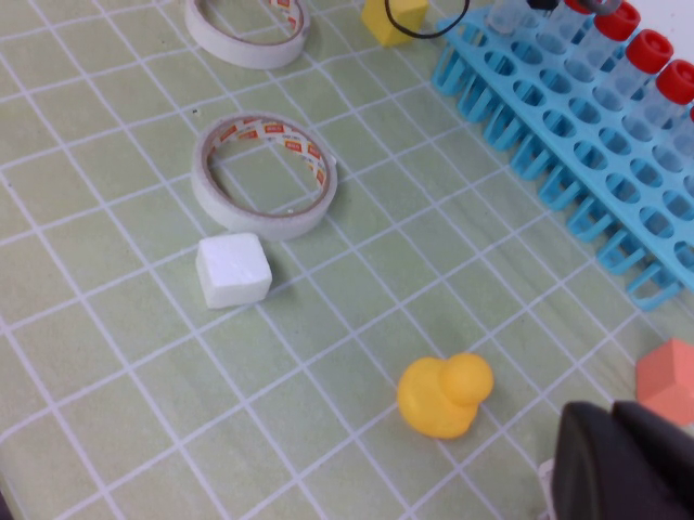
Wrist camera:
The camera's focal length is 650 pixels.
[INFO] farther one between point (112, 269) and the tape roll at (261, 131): tape roll at (261, 131)
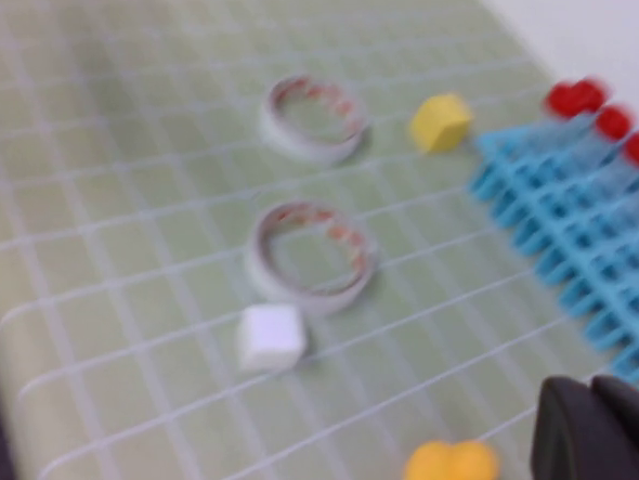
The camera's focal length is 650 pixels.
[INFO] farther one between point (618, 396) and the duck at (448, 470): duck at (448, 470)
